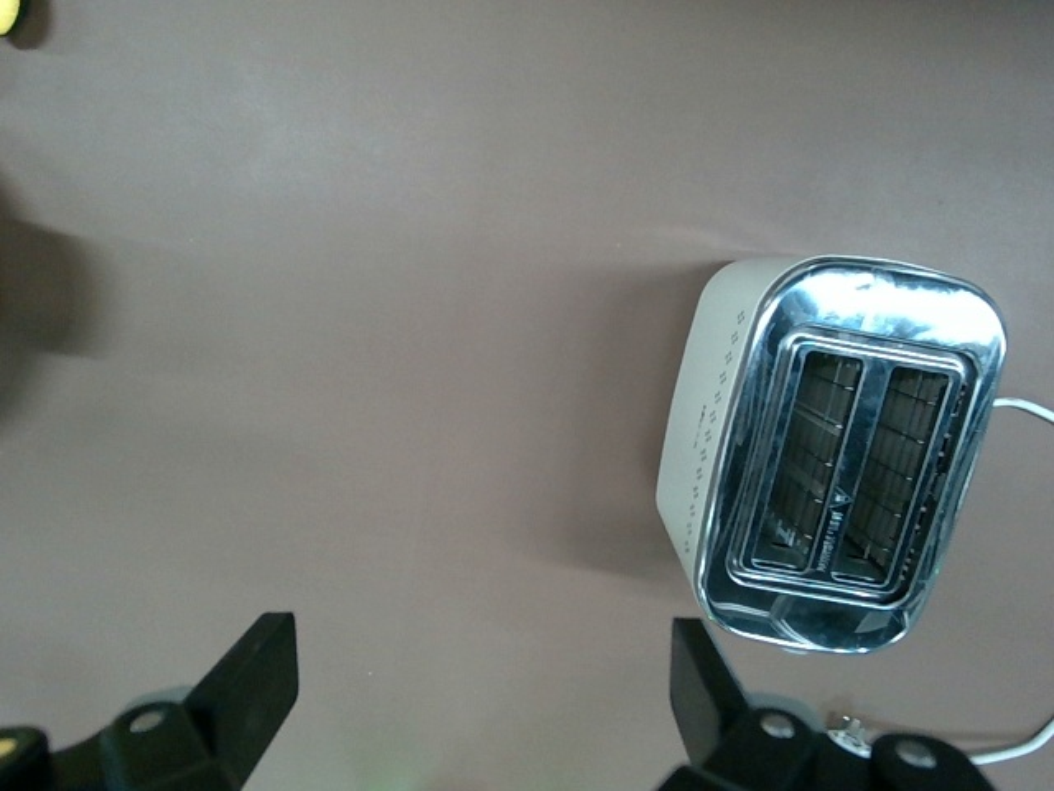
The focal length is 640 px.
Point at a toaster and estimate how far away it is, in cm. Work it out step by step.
Pixel: (840, 378)
Opposite edges: (763, 640), (872, 259)
Apparent size = √((872 - 763)² + (640 - 259)²) = 396 px
Real size ≈ 24.4 cm
Depth = focal length × real size / apparent size = 640 × 24.4 / 396 = 39.4 cm
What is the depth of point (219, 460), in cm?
58.3
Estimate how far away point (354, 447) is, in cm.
57.7
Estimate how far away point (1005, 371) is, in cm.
54.8
